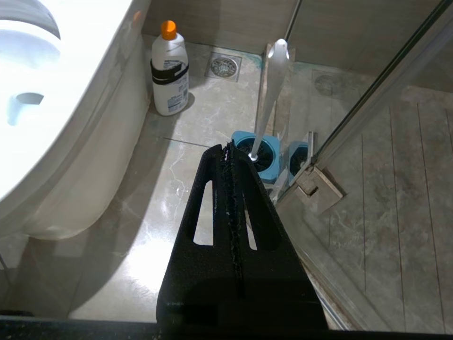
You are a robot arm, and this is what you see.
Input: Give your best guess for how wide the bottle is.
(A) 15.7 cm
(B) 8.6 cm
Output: (B)
